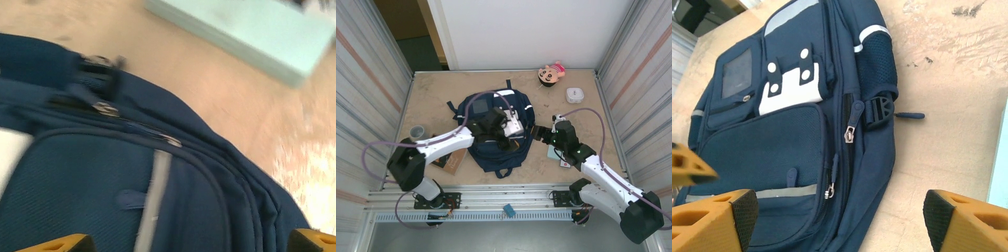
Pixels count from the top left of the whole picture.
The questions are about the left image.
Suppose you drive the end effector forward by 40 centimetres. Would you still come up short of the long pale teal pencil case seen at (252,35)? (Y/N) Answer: N.
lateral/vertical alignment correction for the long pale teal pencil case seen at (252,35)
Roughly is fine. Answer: 6 centimetres to the right and 7 centimetres up in the end effector's frame.
